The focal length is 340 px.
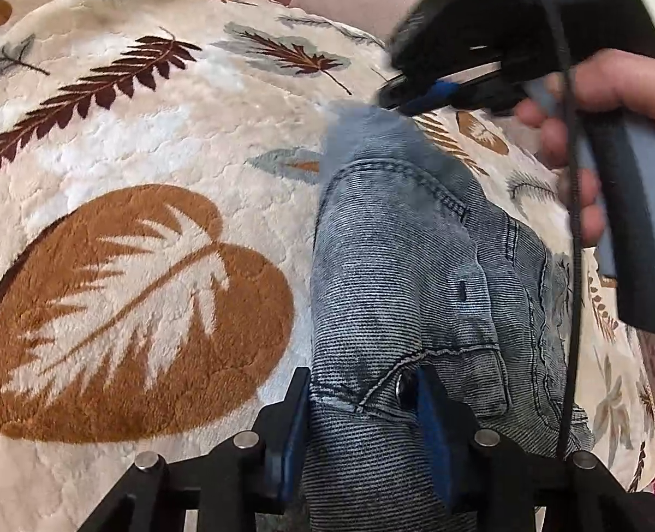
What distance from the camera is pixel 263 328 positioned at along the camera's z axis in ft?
0.458

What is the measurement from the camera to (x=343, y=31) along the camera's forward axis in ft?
1.409

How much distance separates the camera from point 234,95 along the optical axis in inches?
8.51

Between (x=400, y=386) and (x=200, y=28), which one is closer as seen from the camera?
(x=400, y=386)

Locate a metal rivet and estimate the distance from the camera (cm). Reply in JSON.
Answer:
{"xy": [406, 384], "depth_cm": 10.3}

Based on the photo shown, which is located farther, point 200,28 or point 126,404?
point 200,28

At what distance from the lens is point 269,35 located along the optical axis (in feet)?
1.003

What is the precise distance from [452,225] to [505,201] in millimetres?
258

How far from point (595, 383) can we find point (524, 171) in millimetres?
371

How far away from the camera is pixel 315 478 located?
9.2 centimetres

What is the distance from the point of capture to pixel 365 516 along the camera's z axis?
0.250 feet

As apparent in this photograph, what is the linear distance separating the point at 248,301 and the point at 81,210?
0.092 metres

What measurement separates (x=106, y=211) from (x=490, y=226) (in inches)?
8.13

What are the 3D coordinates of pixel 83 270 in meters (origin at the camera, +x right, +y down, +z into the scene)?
(-0.100, 0.000, 0.111)

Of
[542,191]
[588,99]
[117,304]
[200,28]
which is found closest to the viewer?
[588,99]

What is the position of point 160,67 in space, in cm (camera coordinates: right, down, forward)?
(-12.8, -14.9, 19.7)

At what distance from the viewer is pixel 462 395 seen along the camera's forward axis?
0.114m

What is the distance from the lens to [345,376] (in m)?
0.103
